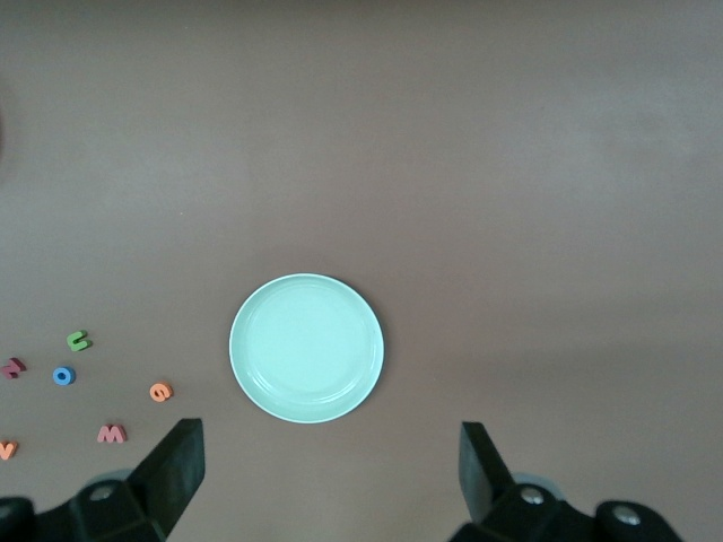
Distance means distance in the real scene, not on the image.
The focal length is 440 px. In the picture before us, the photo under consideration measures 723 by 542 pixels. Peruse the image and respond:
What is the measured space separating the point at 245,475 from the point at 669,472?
585mm

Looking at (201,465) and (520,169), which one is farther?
(520,169)

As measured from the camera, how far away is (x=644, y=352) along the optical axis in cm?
57.5

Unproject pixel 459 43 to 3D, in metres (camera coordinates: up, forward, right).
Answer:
(0.282, 0.534, 0.117)

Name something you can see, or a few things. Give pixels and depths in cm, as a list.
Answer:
- green plate [306, 349]: 58.1 cm

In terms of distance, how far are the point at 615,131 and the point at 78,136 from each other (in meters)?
0.68

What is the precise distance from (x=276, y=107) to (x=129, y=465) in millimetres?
533

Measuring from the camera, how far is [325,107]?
0.55 metres

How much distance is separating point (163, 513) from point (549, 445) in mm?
590

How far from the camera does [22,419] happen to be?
606 millimetres

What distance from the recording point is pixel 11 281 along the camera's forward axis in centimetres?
58.3

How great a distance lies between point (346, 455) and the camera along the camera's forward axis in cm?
60.2

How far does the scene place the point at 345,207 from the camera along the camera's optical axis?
0.56m

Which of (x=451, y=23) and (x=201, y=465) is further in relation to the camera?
(x=451, y=23)

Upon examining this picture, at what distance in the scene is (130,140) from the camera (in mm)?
557

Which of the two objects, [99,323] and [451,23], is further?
[99,323]

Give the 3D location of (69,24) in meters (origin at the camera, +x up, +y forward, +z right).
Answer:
(0.311, 0.541, -0.368)

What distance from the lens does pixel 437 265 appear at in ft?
1.86
